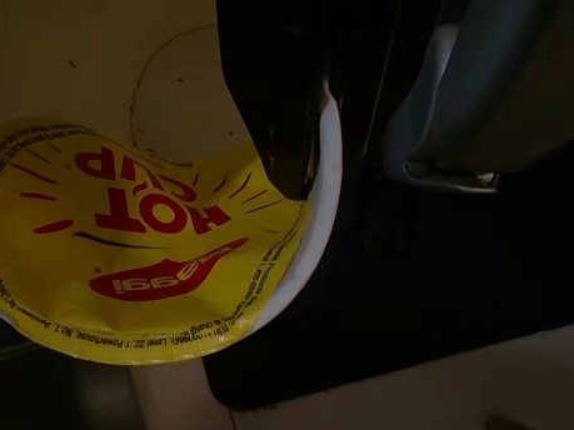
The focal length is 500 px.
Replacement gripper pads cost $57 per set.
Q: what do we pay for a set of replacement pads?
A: A set of replacement gripper pads costs $57.
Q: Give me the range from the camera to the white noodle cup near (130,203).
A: 13.2 centimetres.
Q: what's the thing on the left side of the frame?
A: Maggi Hot Cup with a yellow lid
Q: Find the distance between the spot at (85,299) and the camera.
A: 9.8 centimetres.
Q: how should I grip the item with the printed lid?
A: Gently by the rim, without crushing it
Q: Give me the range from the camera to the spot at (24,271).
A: 9.4 centimetres.
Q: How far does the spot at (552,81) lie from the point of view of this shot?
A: 12.5 centimetres.
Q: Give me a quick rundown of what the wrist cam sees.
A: A Maggi Hot Cup with a yellow lid and red lettering fills the left side, with a dark gripper finger against its white rim. A black surface lies to the right, with pale surface areas around it. The image is quite dark overall.
